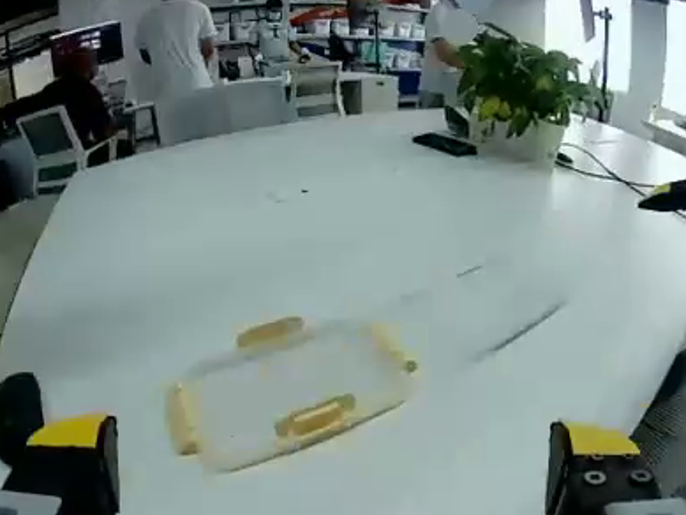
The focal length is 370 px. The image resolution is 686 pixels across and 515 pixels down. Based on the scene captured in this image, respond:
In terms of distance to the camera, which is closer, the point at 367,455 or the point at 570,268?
the point at 367,455

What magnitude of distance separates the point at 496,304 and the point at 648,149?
1.521 m

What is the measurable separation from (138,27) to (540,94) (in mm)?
2654

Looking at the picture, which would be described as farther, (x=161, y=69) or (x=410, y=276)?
(x=161, y=69)

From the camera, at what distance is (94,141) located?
1.882m

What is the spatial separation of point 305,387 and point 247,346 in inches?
2.88

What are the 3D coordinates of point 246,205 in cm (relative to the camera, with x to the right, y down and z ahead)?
(-16.2, -8.6, 60.4)

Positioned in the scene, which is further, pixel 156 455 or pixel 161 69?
pixel 161 69

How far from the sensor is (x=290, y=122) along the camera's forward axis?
1196 millimetres

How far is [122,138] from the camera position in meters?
2.204

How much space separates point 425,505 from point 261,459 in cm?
11.8

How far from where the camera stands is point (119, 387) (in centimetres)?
27.9

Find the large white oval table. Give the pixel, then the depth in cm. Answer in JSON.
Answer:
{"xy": [362, 238], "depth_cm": 50.1}

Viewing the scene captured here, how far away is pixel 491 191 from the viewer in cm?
65.5

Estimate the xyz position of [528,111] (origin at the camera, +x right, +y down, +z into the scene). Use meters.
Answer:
(0.441, -0.343, 0.761)

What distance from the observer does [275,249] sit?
482mm

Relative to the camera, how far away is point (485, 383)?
289mm

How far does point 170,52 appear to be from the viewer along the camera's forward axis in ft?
6.800
